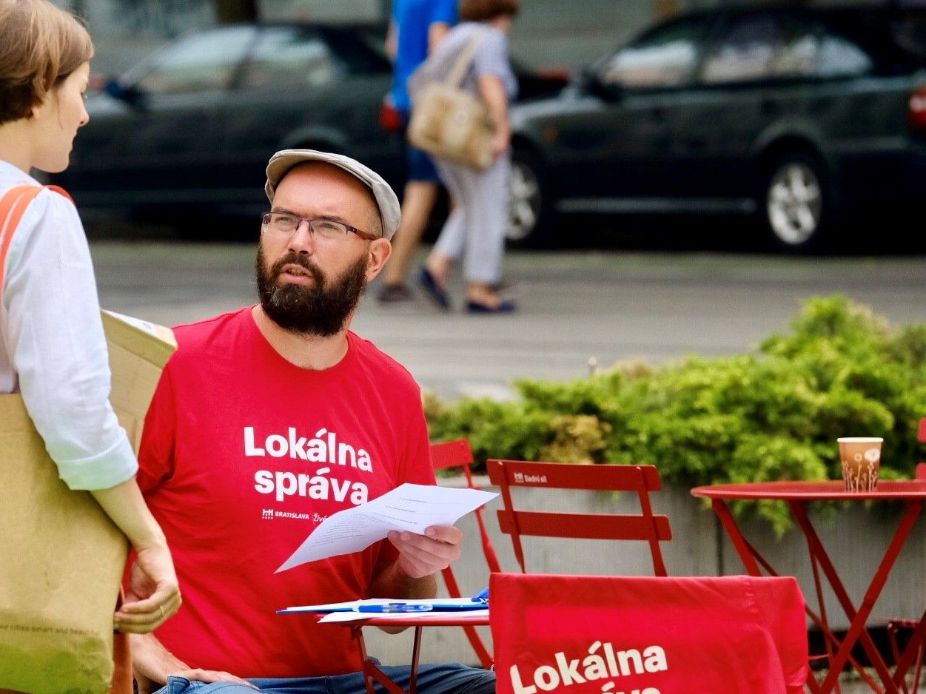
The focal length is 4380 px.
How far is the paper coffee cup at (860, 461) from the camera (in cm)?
828.1
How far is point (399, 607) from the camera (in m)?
6.879
